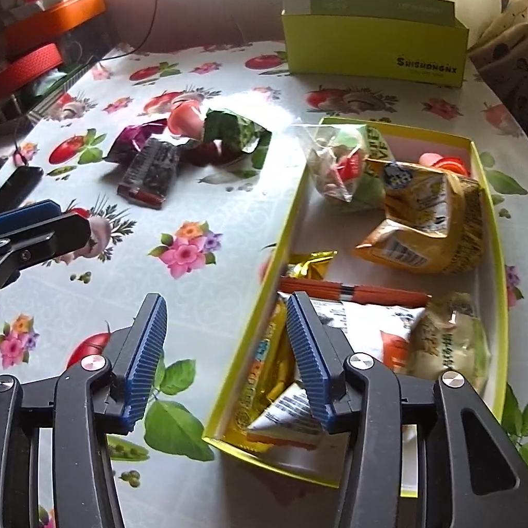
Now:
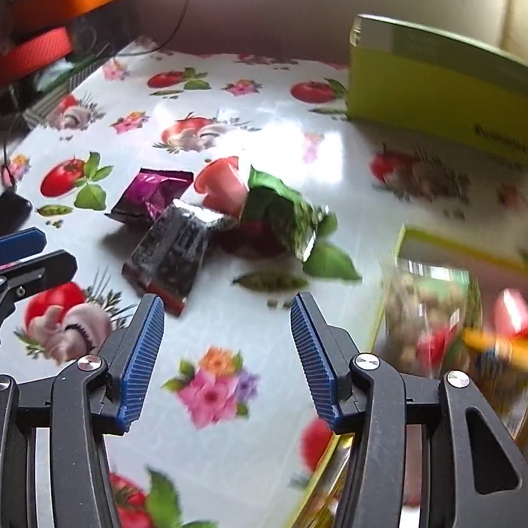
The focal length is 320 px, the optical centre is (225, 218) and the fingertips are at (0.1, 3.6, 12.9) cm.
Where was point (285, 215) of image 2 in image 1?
[232, 127]
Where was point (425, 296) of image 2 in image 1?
[335, 145]
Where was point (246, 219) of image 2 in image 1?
[206, 141]
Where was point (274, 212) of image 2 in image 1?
[224, 127]
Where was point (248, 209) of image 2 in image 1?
[207, 131]
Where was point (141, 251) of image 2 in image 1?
[130, 172]
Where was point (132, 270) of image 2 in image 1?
[125, 186]
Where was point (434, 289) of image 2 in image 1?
[344, 143]
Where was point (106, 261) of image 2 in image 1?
[105, 189]
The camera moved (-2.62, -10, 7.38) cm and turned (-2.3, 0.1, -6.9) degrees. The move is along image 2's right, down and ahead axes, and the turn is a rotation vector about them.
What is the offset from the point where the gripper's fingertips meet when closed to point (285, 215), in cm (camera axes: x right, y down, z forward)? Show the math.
Match in image 1: (232, 127)
Lens distortion: small
Corrected for the turn = (232, 127) rotated by (2.3, -0.1, 6.9) degrees = (243, 114)
Shift in y = 114 - 215 = -101 px
Pixels from centre = 114 - 218 = -104 px
Depth = (focal length × move down - pixels from centre × move ahead) / shift = (320 × (-10) - (-104) × 7.38) / (-101) = (-3200 - (-767.52)) / (-101) = -2432.48 / (-101) = 24.1 cm
Right of the camera = (x - centre x) × depth / focal length = (285 - 225) × 24.1 / 320 = 4.5 cm
Down from the camera = (y - centre y) × depth / focal length = (215 - 218) × 24.1 / 320 = -0.2 cm
From the fingertips = (right, down, depth) - fingertips = (4.5, -0.2, 24.1) - (0.1, 3.6, 12.9) = (4.4, -3.8, 11.2) cm
Would the fingertips close on that exact spot? no
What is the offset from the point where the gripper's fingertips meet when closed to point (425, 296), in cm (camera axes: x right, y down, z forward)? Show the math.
Match in image 1: (335, 145)
Lens distortion: too large to triangulate
Depth by eye ≈ 15.4 cm
Right of the camera ≈ 11.5 cm
Down from the camera ≈ 4.5 cm
From the fingertips = (right, down, depth) - fingertips = (11.5, 4.5, 15.4) - (0.1, 3.6, 12.9) = (11.4, 0.9, 2.5) cm
Would the fingertips close on that exact spot? no
